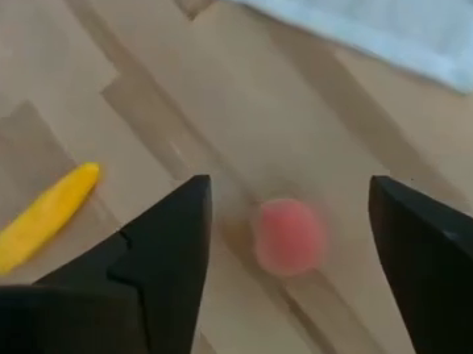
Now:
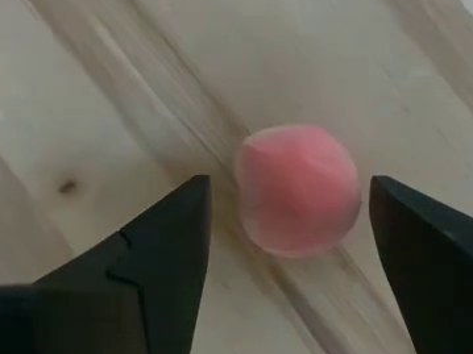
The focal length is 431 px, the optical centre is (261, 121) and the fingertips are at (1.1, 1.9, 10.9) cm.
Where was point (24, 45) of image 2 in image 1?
[131, 155]
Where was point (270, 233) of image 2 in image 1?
[273, 261]
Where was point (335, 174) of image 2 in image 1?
[311, 228]
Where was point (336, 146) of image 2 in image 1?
[310, 213]
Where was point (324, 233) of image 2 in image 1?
[308, 263]
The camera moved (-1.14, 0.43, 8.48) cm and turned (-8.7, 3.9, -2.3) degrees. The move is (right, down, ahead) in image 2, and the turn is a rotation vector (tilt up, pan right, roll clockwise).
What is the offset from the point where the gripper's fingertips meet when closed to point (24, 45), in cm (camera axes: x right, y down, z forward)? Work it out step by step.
Match in image 1: (131, 155)
Lens distortion: small
Corrected for the turn = (131, 155) rotated by (8.7, -3.9, 2.3) degrees = (98, 83)
Disparity in x = 98 - 24 = 74 px
Pixels from centre = 98 - 261 = -163 px
Depth = (focal length * move right - pixels from centre * move ahead) / disparity = (431 * (-1.14) - (-163) * 8.48) / 74 = (-491.34 - (-1382.24)) / 74 = 890.9 / 74 = 12.0 cm
Right of the camera = (x - centre x) * depth / focal length = (24 - 261) * 12.0 / 431 = -6.6 cm
Down from the camera = (y - centre y) * depth / focal length = (45 - 121) * 12.0 / 431 = -2.1 cm
Offset = (right, down, depth) - fingertips = (-6.6, -2.1, 12.0) - (1.1, 1.9, 10.9) = (-7.7, -4.0, 1.1) cm
Between the fingers? no
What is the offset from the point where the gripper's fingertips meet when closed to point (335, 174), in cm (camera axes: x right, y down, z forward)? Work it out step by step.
Match in image 1: (311, 228)
Lens distortion: small
Corrected for the turn = (311, 228) rotated by (8.7, -3.9, 2.3) degrees = (278, 161)
Disparity in x = 278 - 335 = -57 px
Pixels from centre = 278 - 261 = 17 px
Depth = (focal length * move right - pixels from centre * move ahead) / disparity = (431 * (-1.14) - 17 * 8.48) / (-57) = (-491.34 - 144.16) / (-57) = -635.5 / (-57) = 11.1 cm
Right of the camera = (x - centre x) * depth / focal length = (335 - 261) * 11.1 / 431 = 1.9 cm
Down from the camera = (y - centre y) * depth / focal length = (174 - 121) * 11.1 / 431 = 1.4 cm
Offset = (right, down, depth) - fingertips = (1.9, 1.4, 11.1) - (1.1, 1.9, 10.9) = (0.8, -0.5, 0.2) cm
Between the fingers? yes
